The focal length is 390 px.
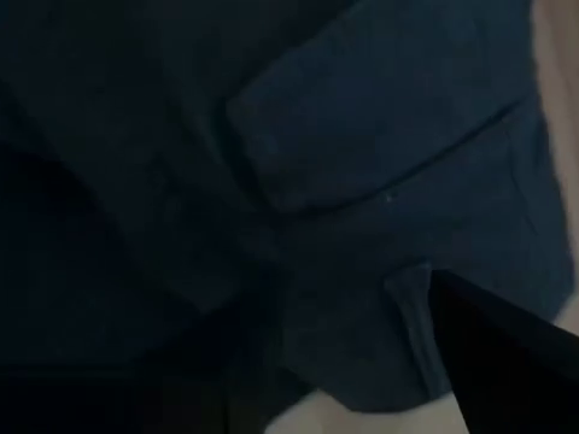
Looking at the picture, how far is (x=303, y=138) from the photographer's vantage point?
126 millimetres

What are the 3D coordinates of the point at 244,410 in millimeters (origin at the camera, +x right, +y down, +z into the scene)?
(-8, 35, 72)

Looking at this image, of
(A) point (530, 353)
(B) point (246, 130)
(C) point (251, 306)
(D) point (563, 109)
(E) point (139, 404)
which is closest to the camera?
(E) point (139, 404)

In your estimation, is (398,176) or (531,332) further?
(398,176)

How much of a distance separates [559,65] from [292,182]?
259 millimetres

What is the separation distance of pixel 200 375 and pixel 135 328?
10.4 cm

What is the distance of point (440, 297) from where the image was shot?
0.095 meters

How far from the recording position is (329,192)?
12.9 centimetres

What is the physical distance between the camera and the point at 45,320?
14.1 centimetres

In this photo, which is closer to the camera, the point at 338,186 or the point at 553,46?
the point at 338,186

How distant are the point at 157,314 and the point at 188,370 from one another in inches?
3.96

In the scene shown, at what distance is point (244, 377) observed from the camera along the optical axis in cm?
7.1

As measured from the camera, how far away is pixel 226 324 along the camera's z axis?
0.240ft

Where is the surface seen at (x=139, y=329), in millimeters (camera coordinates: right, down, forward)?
(-55, 42, 148)

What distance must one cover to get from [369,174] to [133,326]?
10.2cm

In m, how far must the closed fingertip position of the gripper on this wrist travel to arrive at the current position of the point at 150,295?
0.084

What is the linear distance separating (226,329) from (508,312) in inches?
2.18

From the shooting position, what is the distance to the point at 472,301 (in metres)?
0.081

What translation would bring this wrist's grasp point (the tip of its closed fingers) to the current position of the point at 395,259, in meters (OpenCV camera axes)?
(0.018, -0.004, 0.028)

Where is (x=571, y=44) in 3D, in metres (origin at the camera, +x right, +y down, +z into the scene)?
(0.212, -0.131, 0.278)

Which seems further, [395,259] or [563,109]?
[563,109]

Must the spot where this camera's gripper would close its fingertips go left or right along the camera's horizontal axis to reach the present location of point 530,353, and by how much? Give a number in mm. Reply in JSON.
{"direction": "right", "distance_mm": 20}

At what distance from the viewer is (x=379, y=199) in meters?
0.130

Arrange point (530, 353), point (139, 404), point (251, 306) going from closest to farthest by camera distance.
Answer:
point (139, 404) < point (530, 353) < point (251, 306)

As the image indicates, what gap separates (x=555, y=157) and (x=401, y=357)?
19.6 cm

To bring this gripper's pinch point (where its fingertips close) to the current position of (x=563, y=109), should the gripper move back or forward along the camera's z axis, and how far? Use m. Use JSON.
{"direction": "forward", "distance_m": 0.152}

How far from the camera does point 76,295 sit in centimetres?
14.5
